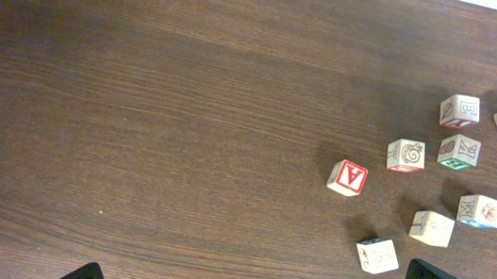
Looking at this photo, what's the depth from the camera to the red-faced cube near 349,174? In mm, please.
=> Around 335 mm.
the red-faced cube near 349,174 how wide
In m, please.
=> Around 0.037 m.
